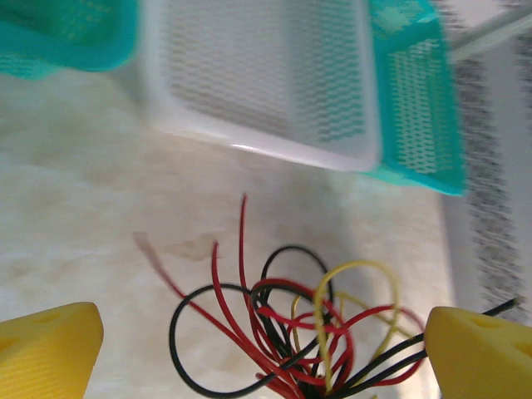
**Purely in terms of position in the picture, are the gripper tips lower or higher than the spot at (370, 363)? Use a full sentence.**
In the picture, the gripper tips appear higher than the spot at (370, 363).

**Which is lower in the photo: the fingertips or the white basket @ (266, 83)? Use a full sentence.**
The fingertips are lower in the photo.

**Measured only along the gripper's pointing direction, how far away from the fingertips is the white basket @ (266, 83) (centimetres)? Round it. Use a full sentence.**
The approach depth from the fingertips to the white basket @ (266, 83) is about 36 centimetres.

